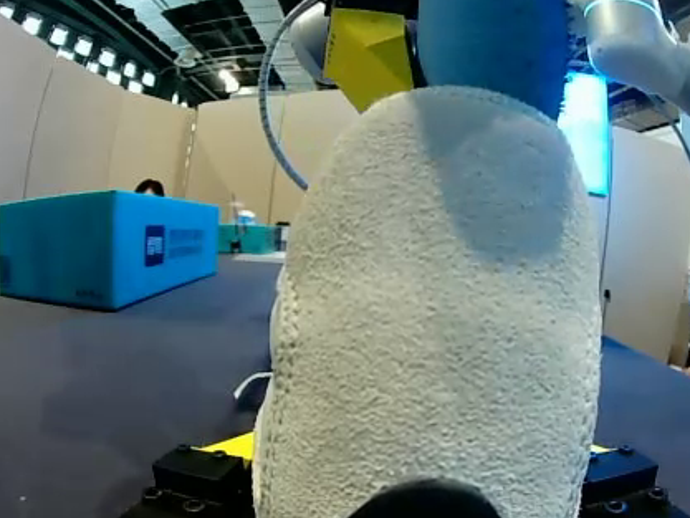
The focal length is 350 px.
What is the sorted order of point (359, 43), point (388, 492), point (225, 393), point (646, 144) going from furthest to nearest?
point (646, 144)
point (225, 393)
point (359, 43)
point (388, 492)

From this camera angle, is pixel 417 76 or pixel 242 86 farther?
pixel 242 86

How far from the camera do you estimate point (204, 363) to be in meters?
0.246

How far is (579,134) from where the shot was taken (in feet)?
4.311

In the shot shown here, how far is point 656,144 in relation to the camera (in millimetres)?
1722

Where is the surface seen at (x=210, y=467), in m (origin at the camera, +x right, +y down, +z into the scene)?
(-0.034, 0.047, 0.067)

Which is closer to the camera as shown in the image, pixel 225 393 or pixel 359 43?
pixel 359 43

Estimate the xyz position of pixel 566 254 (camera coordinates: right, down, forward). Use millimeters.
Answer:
(36, -2, 50)

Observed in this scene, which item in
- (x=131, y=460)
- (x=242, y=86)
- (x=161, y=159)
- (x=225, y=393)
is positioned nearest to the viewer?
(x=131, y=460)

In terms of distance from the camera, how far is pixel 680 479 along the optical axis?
0.284 ft

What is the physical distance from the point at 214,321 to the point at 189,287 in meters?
0.217

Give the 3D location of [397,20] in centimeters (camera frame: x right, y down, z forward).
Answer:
(1.1, -6.6, 7.9)

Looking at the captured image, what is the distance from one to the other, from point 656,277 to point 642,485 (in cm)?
276.5

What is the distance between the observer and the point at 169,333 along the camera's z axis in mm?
306

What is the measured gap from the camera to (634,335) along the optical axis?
184.7 cm

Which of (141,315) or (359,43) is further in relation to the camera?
(141,315)

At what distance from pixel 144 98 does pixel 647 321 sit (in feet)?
13.570

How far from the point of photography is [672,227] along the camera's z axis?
1722 mm

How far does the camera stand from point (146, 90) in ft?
14.698

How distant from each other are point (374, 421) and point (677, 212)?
2949 mm

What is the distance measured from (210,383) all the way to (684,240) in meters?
2.990

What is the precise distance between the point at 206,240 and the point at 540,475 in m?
0.681

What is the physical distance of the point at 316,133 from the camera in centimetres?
234.9
